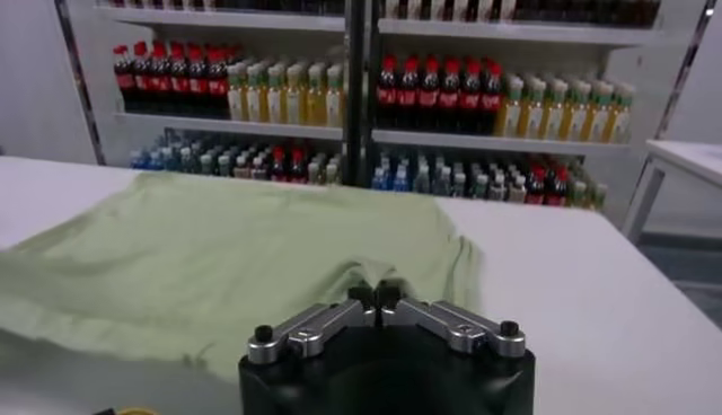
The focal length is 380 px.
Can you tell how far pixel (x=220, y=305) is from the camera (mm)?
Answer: 390 mm
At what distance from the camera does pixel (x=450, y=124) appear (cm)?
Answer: 132.5 cm
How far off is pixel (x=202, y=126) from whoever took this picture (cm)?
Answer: 138.4 cm
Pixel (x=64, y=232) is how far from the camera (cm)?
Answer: 50.0 cm
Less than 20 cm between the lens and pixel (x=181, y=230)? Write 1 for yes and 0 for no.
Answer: 0
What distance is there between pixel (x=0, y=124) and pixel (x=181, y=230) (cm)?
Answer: 259.5 cm
